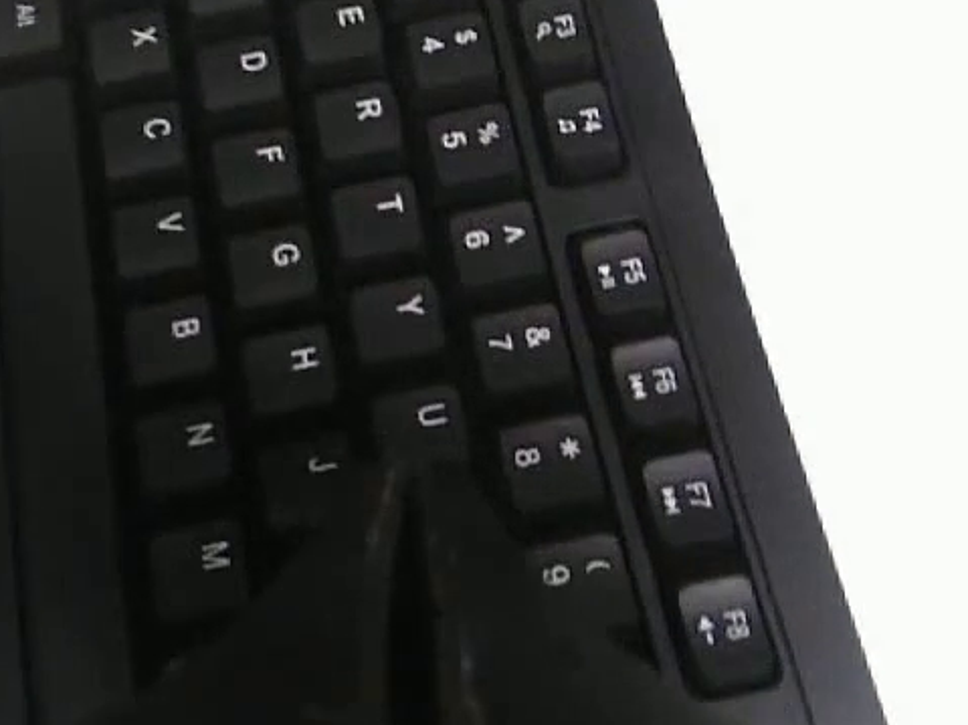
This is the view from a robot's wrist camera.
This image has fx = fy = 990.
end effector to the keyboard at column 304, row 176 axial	7.3 cm
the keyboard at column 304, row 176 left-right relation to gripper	Left
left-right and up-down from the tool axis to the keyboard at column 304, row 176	1.7 cm to the left / 3.3 cm up
